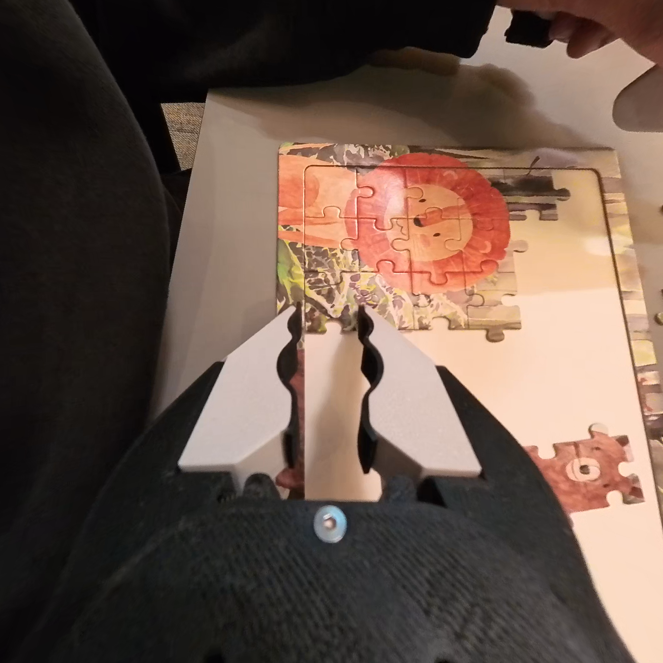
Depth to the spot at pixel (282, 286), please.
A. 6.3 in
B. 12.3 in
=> A
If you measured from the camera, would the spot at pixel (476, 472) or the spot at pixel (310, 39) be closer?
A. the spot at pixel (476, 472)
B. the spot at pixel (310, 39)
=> A
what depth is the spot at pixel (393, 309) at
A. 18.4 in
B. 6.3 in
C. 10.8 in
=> B
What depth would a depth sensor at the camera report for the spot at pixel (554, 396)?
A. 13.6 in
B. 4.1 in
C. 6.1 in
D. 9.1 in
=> C
